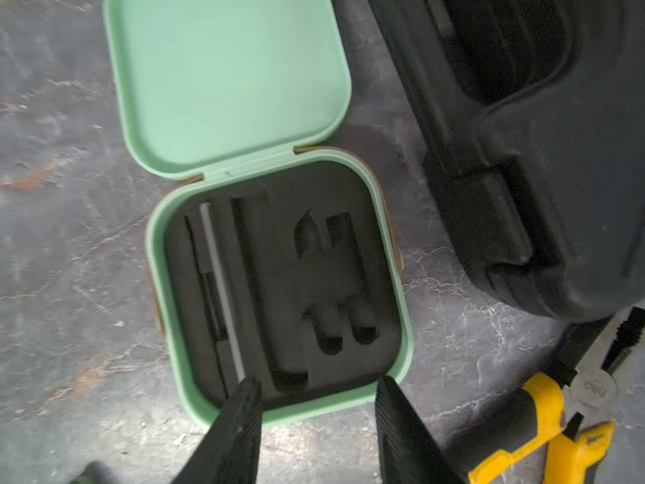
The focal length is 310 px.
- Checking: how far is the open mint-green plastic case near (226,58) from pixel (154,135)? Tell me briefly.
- Looks like 4.9 centimeters.
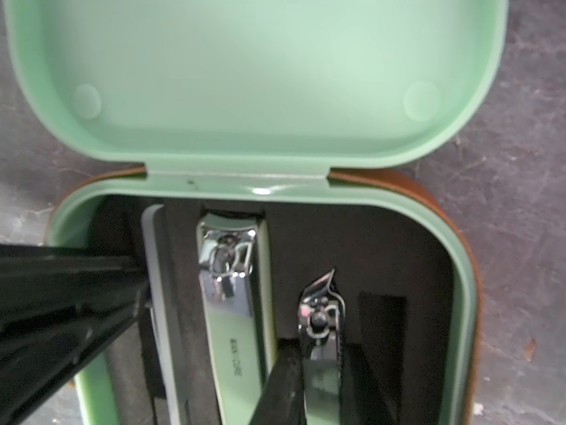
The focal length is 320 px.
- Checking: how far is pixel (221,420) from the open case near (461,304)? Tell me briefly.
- Looks like 8.6 centimeters.
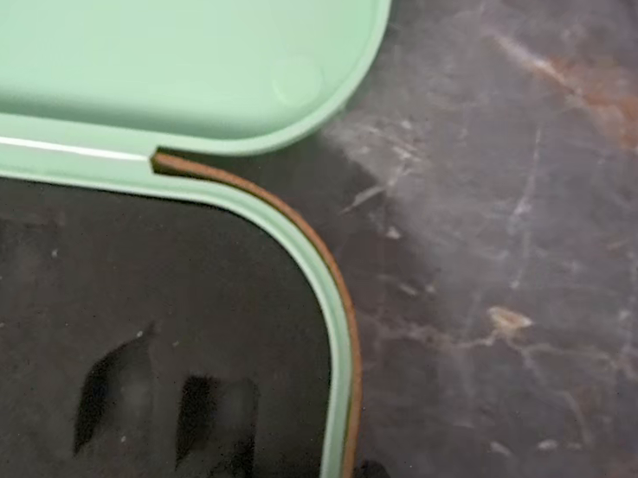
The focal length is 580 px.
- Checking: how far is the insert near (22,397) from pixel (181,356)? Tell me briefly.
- Looks like 2.8 centimeters.
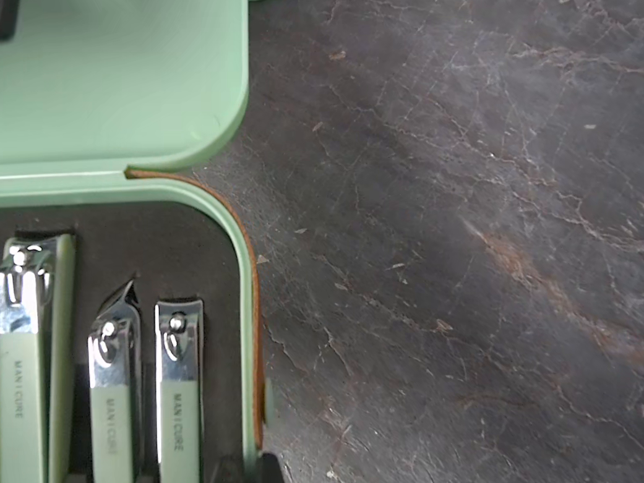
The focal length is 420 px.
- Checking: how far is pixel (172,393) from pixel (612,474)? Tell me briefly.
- Looks like 17.3 centimeters.
